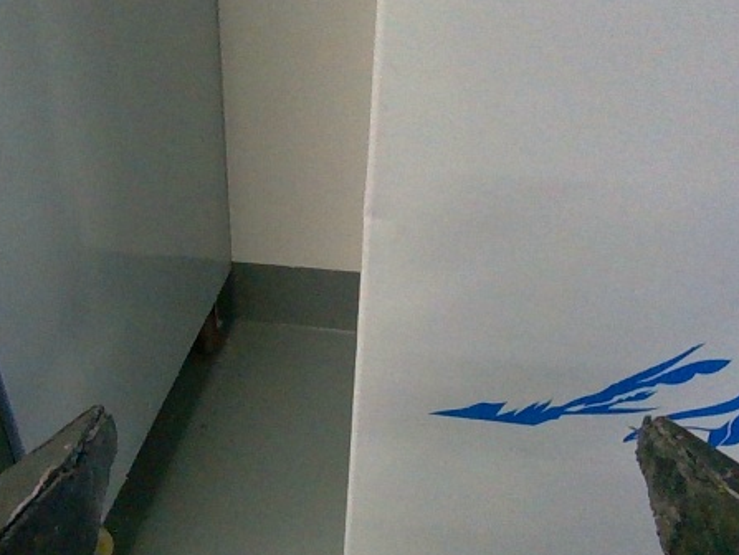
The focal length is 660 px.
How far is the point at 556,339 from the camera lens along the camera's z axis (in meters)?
0.27

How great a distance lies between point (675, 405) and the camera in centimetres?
28.0

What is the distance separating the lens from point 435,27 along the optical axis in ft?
0.67

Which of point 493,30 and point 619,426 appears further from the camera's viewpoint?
point 619,426

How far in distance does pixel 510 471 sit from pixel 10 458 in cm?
33.1

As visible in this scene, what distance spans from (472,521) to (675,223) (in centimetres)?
17.2

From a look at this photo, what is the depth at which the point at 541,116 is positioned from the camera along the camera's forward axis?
218 mm

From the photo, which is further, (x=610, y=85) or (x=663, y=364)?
(x=663, y=364)

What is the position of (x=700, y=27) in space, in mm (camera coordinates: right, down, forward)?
(97, -74, 203)

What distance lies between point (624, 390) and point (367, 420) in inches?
4.25

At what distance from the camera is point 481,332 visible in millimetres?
265

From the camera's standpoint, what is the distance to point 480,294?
0.839ft

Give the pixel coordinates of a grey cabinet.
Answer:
(71, 139)

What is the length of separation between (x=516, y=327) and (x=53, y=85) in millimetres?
355

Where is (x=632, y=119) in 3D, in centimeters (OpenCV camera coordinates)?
(8.3, -5.0, 21.8)

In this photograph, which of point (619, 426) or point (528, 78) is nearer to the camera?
point (528, 78)

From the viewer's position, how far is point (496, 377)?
0.919ft

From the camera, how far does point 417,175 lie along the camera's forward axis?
0.23 m
